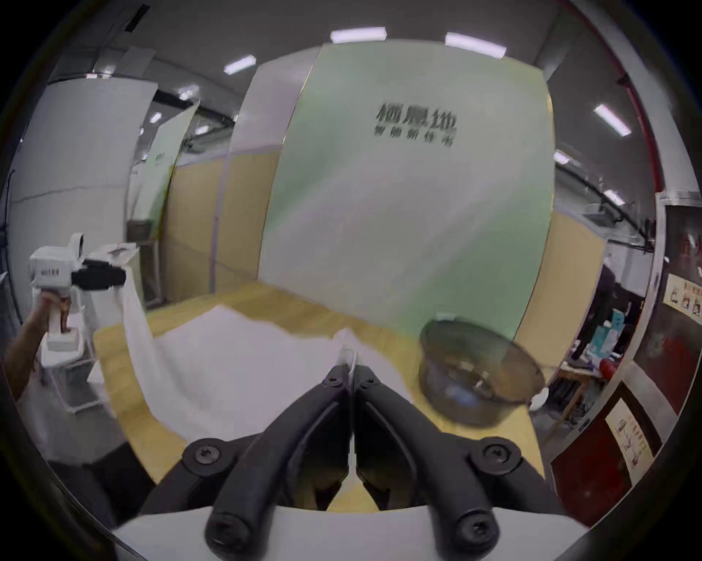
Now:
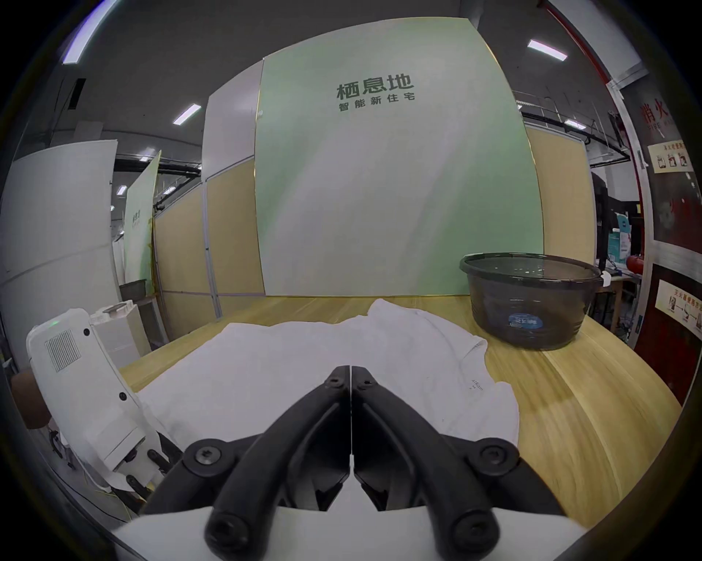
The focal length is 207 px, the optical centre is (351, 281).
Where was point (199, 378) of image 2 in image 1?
[185, 357]
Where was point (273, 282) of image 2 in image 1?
[267, 273]
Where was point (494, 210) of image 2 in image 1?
[484, 280]
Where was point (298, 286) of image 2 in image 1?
[288, 283]
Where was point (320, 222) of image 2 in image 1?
[322, 236]
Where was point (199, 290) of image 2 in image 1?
[200, 252]
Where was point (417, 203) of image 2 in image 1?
[414, 250]
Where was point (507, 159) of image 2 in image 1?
[517, 236]
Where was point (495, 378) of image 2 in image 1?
hidden
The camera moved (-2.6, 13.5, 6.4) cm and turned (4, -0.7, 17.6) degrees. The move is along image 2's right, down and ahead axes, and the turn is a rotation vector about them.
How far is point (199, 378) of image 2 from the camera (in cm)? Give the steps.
In image 1: (185, 357)
Lens distortion: too large to triangulate
Depth by eye ≈ 30.2 cm
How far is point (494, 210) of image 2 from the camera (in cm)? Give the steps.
In image 1: (484, 280)
Lens distortion: too large to triangulate
Depth by eye ≈ 55.7 cm
